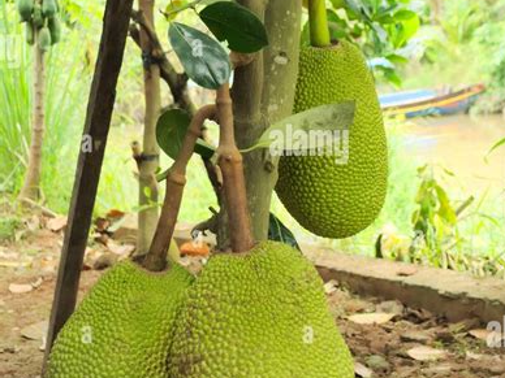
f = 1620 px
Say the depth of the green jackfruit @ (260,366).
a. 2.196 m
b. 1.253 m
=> a.
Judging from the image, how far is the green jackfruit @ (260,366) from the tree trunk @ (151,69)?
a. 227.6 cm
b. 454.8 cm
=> a.
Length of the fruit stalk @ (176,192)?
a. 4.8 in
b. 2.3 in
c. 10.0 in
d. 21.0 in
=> c.
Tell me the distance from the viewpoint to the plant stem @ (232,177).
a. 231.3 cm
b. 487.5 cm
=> a.
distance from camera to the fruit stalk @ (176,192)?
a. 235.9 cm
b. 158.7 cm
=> a.
